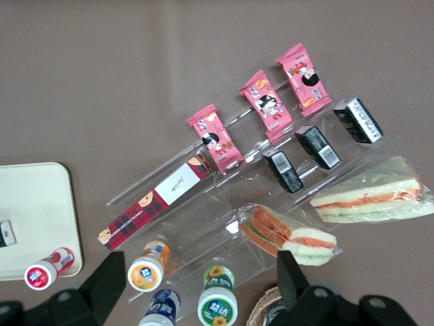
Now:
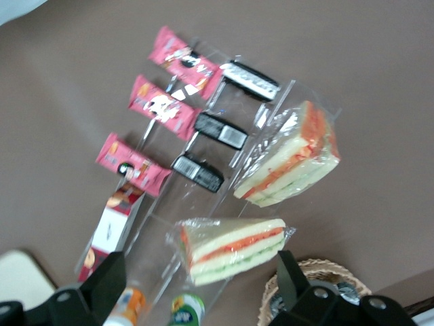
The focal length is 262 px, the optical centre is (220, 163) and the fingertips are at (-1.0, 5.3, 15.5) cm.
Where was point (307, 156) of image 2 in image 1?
[412, 196]
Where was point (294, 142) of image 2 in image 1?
[409, 182]
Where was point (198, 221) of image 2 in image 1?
[272, 209]
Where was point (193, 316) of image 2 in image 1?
[231, 286]
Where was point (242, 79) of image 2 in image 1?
[359, 116]
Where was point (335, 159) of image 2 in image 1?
[432, 209]
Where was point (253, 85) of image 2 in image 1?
[364, 125]
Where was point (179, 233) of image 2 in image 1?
[251, 213]
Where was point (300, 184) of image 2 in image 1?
[384, 215]
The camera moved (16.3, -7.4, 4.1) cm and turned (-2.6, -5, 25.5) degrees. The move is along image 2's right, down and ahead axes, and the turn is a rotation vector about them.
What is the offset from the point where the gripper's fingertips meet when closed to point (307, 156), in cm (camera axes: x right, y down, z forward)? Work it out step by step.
Same point in image 1: (412, 196)
Lens distortion: small
Without the rotation = (412, 196) rotated by (2.6, 5, -25.5) degrees = (442, 89)
Disparity in x = 442 − 307 = 135 px
Pixels from centre = 442 − 220 = 222 px
Depth = (focal length × move right − pixels from centre × move ahead) ÷ disparity = (262 × 16.3 − 222 × 4.1) ÷ 135 = (4270.6 − 910.2) ÷ 135 = 3360.4 ÷ 135 = 24.9 cm
Right of the camera = (x − centre x) × depth ÷ focal length = (307 − 220) × 24.9 ÷ 262 = 8.3 cm
Down from the camera = (y − centre y) × depth ÷ focal length = (156 − 163) × 24.9 ÷ 262 = -0.7 cm
Offset = (right, down, depth) − fingertips = (8.3, -0.7, 24.9) − (-1.0, 5.3, 15.5) = (9.3, -6.0, 9.4) cm
Between the fingers? no
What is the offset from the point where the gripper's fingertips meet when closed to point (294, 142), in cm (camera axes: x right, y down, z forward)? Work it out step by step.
Same point in image 1: (409, 182)
Lens distortion: small
Without the rotation = (409, 182) rotated by (2.6, 5, -25.5) degrees = (433, 77)
Disparity in x = 433 − 294 = 139 px
Pixels from centre = 433 − 220 = 213 px
Depth = (focal length × move right − pixels from centre × move ahead) ÷ disparity = (262 × 16.3 − 213 × 4.1) ÷ 139 = (4270.6 − 873.3) ÷ 139 = 3397.3 ÷ 139 = 24.4 cm
Right of the camera = (x − centre x) × depth ÷ focal length = (294 − 220) × 24.4 ÷ 262 = 6.9 cm
Down from the camera = (y − centre y) × depth ÷ focal length = (142 − 163) × 24.4 ÷ 262 = -2.0 cm
Offset = (right, down, depth) − fingertips = (6.9, -2.0, 24.4) − (-1.0, 5.3, 15.5) = (7.9, -7.3, 8.9) cm
Between the fingers? no
